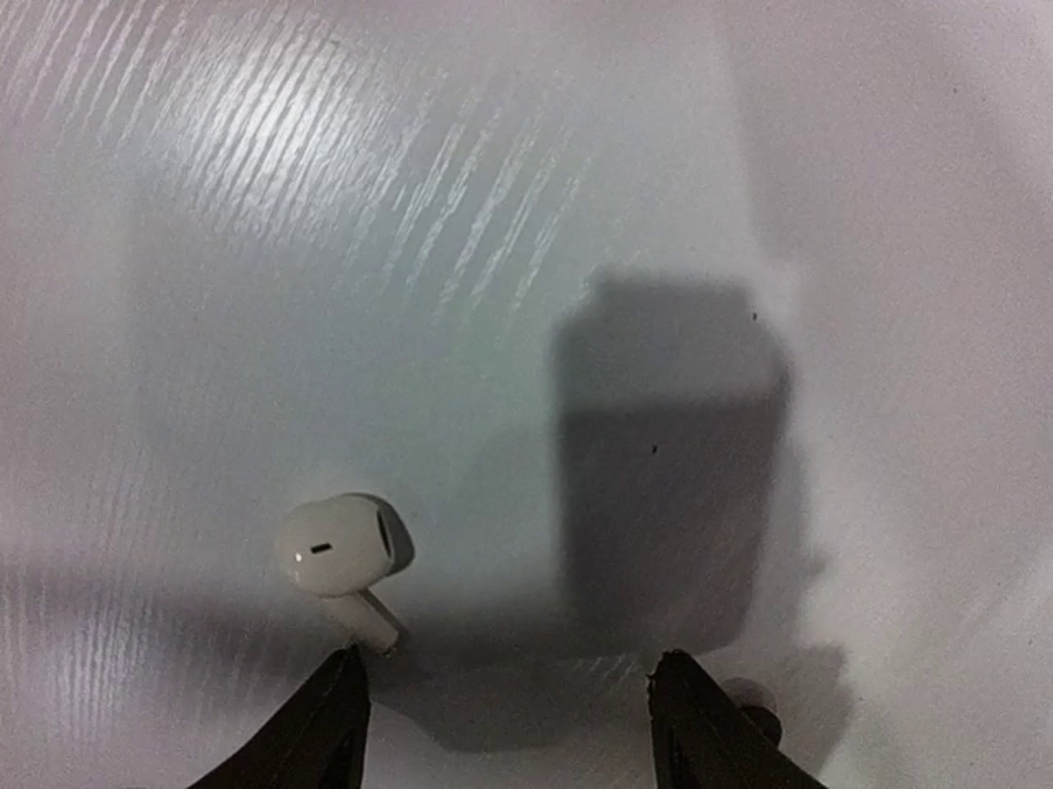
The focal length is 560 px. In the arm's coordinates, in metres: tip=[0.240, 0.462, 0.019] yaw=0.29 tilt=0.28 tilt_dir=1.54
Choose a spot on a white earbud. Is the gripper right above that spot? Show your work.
White earbud: pixel (334, 551)
Going straight down, the gripper lands at: (513, 676)
Error right in the picture ≈ -0.028 m
Error up in the picture ≈ 0.029 m
Picture right, in the arm's axes = (cos(yaw), sin(yaw)) = (cos(0.29), sin(0.29)) = (0.958, 0.286)
Picture up, in the arm's axes = (-sin(yaw), cos(yaw)) = (-0.286, 0.958)
Move = error right * picture right + error up * picture up = -0.028 * (0.958, 0.286) + 0.029 * (-0.286, 0.958) = (-0.035, 0.020) m
Goal = tip + move = (0.240, 0.462) + (-0.035, 0.020) = (0.205, 0.482) m
Distance to move = sqrt((-0.035)^2 + 0.020^2) = 0.040 m
Lined up (within 0.02 m)? 0.040 >= 0.02, so no
